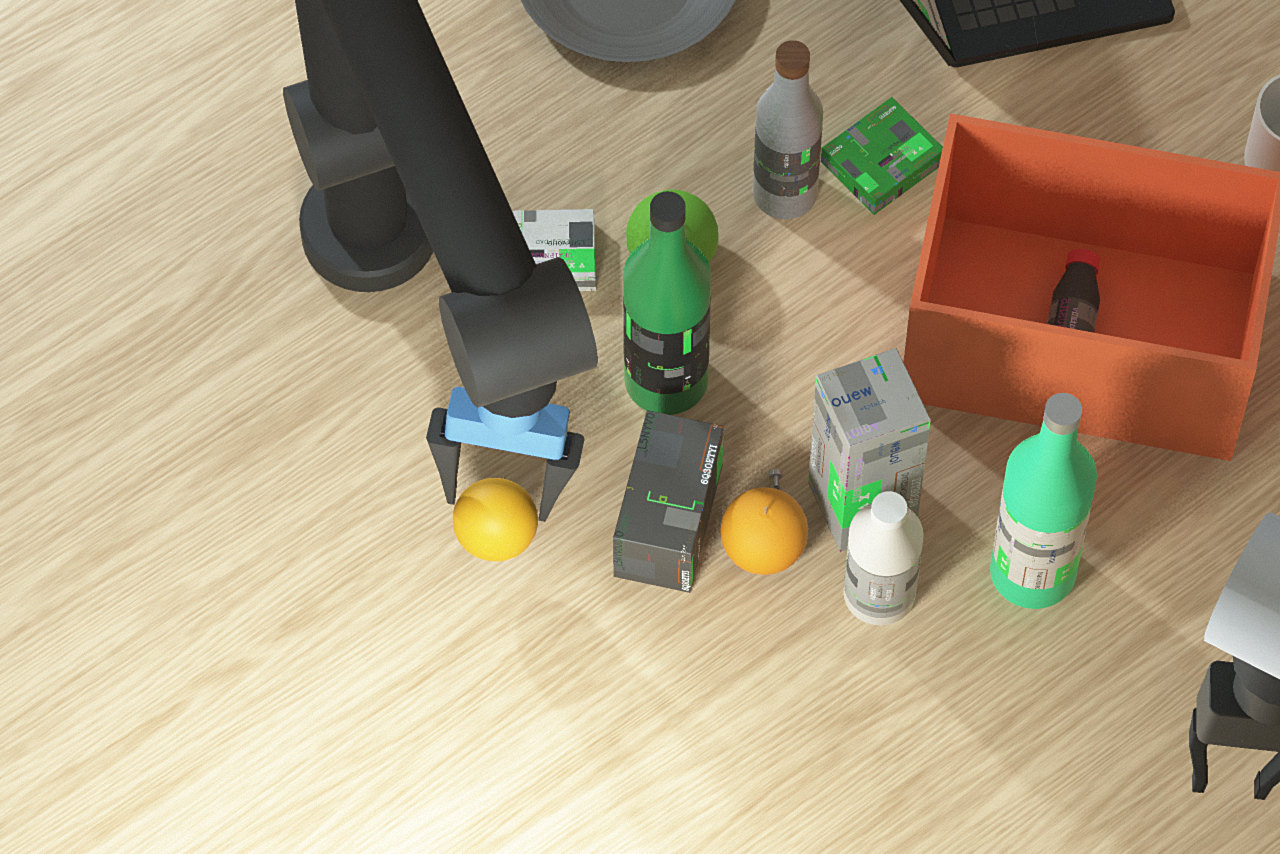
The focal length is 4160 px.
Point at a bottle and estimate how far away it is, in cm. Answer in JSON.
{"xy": [666, 314], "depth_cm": 355.6}
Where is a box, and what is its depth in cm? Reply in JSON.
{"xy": [866, 439], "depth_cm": 348.0}
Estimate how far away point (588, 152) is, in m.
3.847
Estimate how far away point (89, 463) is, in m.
3.697
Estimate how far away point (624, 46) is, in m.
3.885
